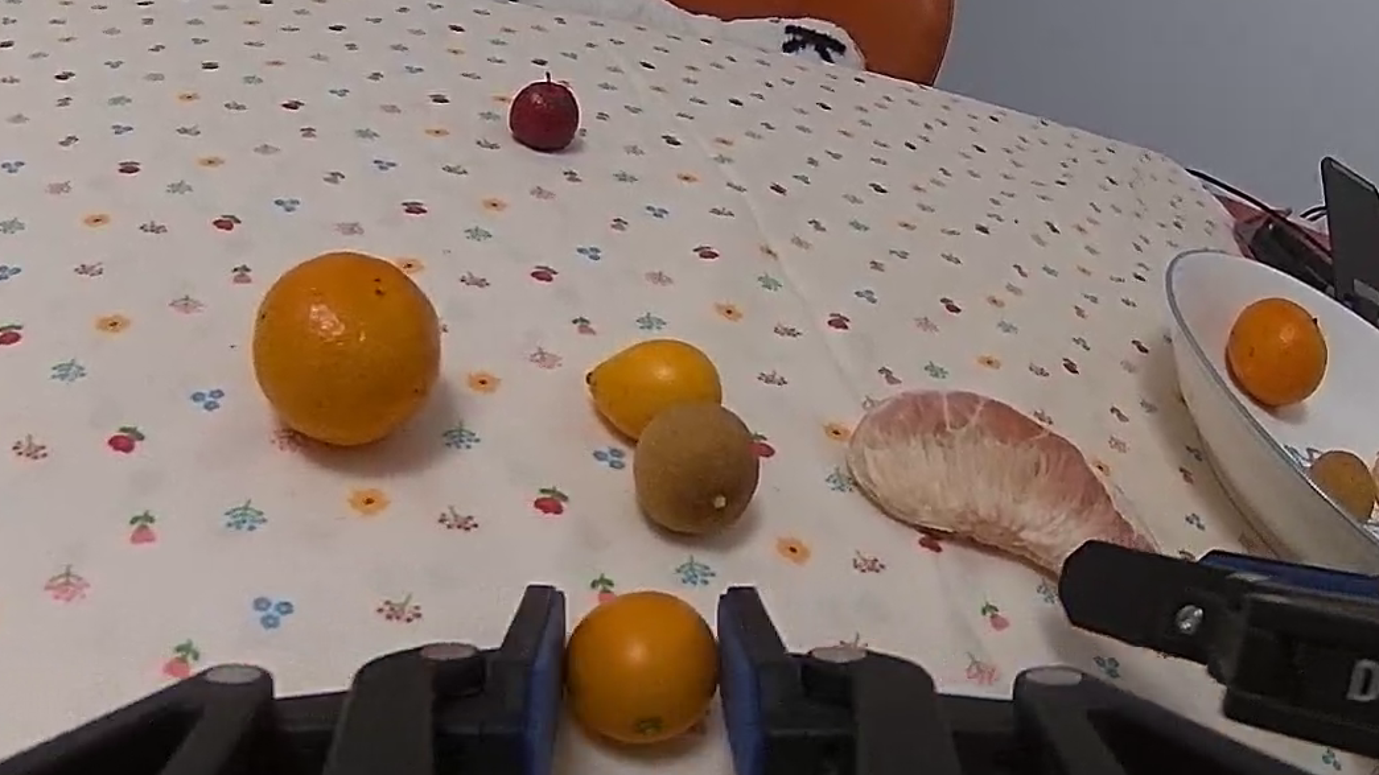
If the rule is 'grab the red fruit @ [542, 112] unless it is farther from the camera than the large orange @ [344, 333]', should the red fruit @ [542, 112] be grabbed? no
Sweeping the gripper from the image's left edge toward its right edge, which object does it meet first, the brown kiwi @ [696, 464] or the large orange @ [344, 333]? the large orange
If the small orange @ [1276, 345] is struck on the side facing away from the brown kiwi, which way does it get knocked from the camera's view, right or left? left
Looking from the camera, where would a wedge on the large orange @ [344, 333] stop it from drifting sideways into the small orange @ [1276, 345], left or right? right
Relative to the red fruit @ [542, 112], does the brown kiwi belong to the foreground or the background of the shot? the foreground
